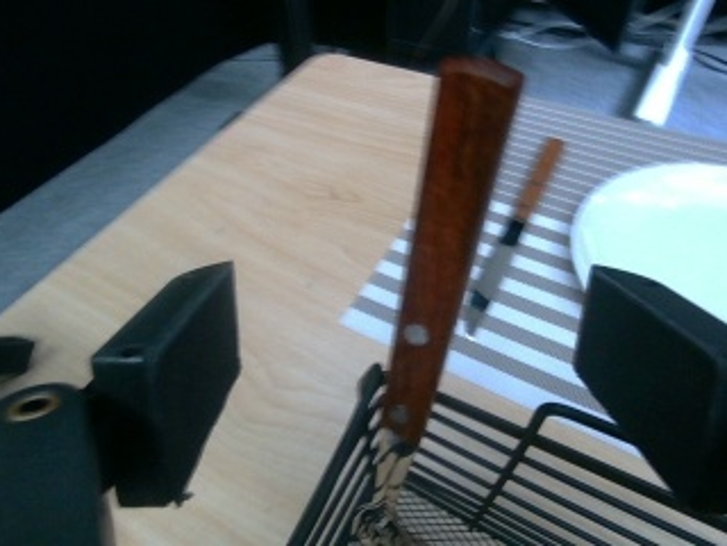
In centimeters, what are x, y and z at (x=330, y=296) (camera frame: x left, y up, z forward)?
(2.2, -1.6, 32.5)

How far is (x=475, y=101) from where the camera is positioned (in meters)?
0.09

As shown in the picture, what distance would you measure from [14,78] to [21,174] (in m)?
0.20

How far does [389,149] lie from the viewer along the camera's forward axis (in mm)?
425

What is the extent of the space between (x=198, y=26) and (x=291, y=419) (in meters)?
1.32

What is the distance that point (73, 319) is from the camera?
1.061 feet

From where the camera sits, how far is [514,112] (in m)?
0.09

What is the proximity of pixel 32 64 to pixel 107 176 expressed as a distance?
413 millimetres

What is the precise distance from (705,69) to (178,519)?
76.75 inches

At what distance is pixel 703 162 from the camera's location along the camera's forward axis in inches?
15.37

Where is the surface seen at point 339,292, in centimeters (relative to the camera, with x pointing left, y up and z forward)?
(1.6, -1.3, 32.7)

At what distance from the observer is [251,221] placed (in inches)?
14.76

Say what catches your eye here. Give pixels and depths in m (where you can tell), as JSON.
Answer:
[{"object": "wire basket", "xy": [512, 478]}, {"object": "upright wooden handle", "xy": [446, 240], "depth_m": 0.106}]

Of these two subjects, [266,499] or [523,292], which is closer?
[266,499]

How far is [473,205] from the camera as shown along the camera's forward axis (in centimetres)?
10.2

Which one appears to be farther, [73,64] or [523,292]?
[73,64]

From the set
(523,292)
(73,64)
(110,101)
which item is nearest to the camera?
(523,292)

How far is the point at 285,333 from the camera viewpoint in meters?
0.31
